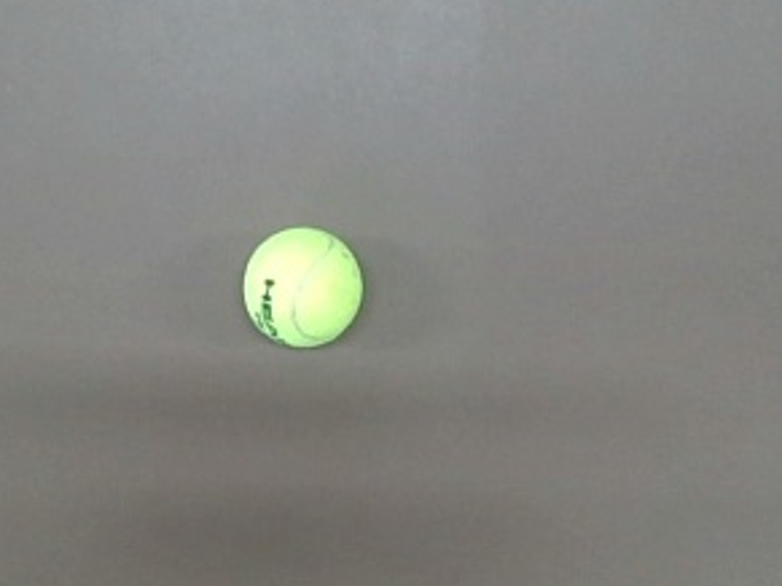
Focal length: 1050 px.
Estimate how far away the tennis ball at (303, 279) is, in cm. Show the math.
True span: about 6.5 cm
Edges: (303, 227), (303, 345)
Span in pixels = 345 - 227 = 118 px
Distance = focal length * true span / span in pixels = 1050 * 6.5 / 118 = 57.8 cm
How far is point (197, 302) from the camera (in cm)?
61.3
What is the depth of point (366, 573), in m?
0.64
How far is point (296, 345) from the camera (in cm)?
58.2
